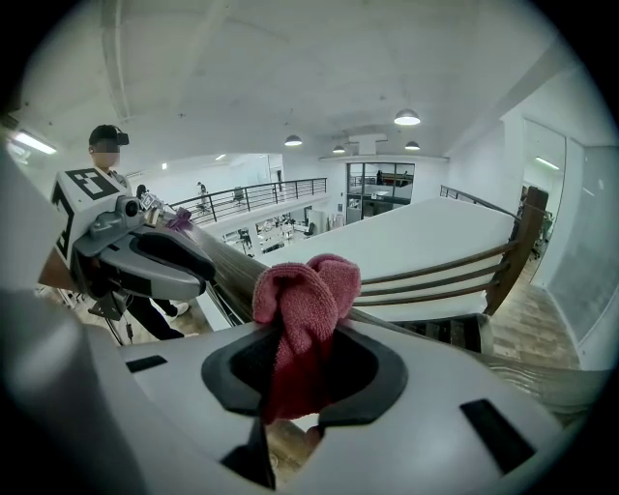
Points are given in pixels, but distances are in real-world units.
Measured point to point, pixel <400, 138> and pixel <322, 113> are 3.33 m apart.
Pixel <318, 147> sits 6.60 m from the camera.
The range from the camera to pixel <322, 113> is 4.19 m.
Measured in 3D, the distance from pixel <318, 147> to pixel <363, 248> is 6.86 m.
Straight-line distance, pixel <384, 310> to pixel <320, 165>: 7.94 m.
